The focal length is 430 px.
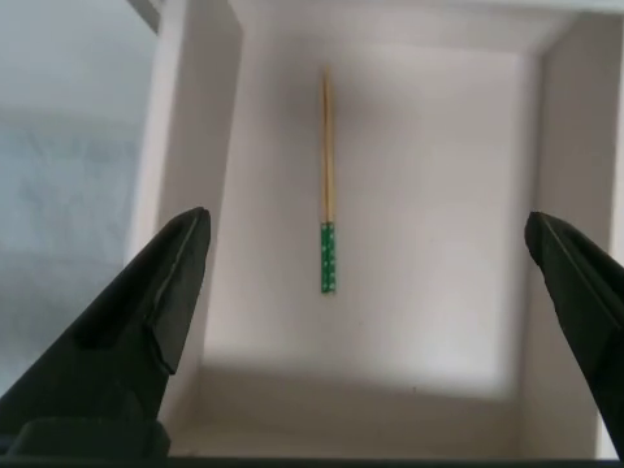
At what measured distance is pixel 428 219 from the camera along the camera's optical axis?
0.444m

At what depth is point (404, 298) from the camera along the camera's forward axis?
0.443 m

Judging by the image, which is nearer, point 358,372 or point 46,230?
point 358,372

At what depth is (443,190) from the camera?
437mm

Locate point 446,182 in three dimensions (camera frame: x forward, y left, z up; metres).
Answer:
(0.434, -0.140, 0.053)

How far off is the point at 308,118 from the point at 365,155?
70 millimetres

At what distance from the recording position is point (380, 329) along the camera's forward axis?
442mm

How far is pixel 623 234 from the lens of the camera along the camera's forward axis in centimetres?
27.4

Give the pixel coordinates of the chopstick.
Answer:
(328, 169)

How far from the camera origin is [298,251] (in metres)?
0.458

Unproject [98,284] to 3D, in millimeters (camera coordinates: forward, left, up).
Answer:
(859, 414, -98)

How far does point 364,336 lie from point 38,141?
2.653ft

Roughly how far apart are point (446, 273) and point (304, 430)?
0.222 m

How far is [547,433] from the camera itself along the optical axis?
13.56 inches

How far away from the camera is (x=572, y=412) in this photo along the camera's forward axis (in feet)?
1.017

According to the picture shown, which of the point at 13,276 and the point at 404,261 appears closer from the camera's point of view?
the point at 404,261

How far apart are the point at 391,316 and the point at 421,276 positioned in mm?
53
